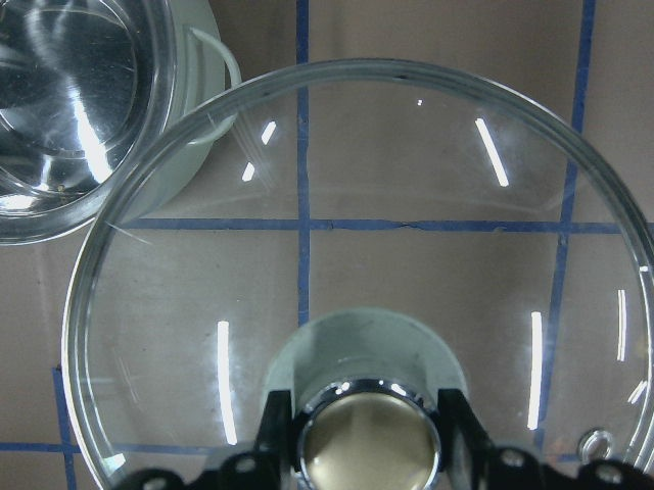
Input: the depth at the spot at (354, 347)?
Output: The camera is 15.8 centimetres from the spot at (354, 347).
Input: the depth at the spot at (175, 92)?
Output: The camera is 28.7 centimetres from the spot at (175, 92).
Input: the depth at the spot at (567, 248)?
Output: The camera is 43.4 centimetres from the spot at (567, 248).
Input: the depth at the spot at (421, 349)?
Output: The camera is 16.3 centimetres from the spot at (421, 349).
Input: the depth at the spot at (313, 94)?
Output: The camera is 41.2 centimetres from the spot at (313, 94).
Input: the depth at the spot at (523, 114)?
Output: The camera is 18.4 centimetres from the spot at (523, 114).
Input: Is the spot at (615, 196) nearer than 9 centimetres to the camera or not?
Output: nope
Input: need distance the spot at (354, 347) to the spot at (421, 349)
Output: 2.4 centimetres or so.
